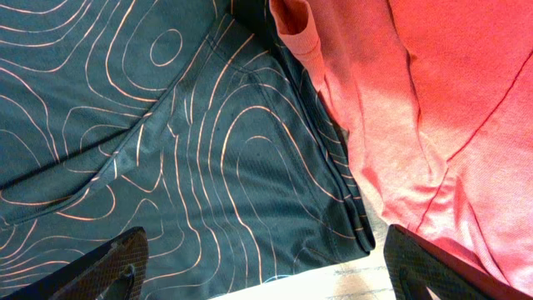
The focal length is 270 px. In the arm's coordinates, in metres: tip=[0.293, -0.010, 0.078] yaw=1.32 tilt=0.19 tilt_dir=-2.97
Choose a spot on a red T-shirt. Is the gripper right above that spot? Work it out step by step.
Red T-shirt: at (434, 108)
Where the gripper would land: (275, 167)
Offset right in the image ≈ 0.085 m
Offset up in the image ≈ 0.042 m
Image right, in the arm's axes = (cos(yaw), sin(yaw)) = (cos(1.32), sin(1.32)) = (0.248, 0.969)
Image up, in the arm's axes = (-sin(yaw), cos(yaw)) = (-0.969, 0.248)
Move = offset right · image right + offset up · image up = 0.085 · (0.248, 0.969) + 0.042 · (-0.969, 0.248) = (-0.020, 0.093) m
Target = tip + move = (0.293, -0.010) + (-0.020, 0.093) = (0.273, 0.083) m
Distance to move = √((-0.020)² + 0.093²) = 0.095 m
Lined up (within 0.02 m)? 0.095 ≥ 0.02, so no
